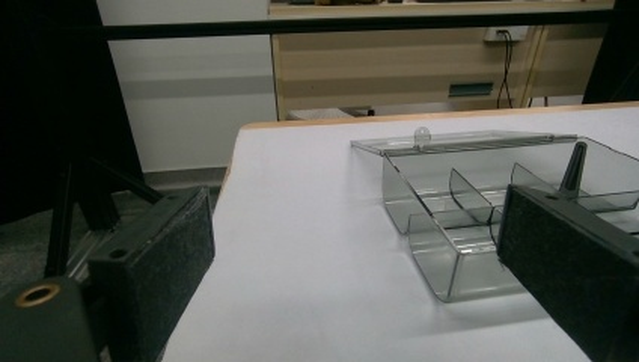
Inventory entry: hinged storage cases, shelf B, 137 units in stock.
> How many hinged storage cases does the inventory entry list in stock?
The entry lists 137 units in stock.
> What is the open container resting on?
A white tabletop
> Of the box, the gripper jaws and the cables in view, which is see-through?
Box
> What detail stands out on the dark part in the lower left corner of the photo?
A brass-coloured ring
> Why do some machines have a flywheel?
A flywheel stores rotational energy and helps keep the machine's speed steady.
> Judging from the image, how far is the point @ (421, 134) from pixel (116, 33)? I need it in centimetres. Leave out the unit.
97.8
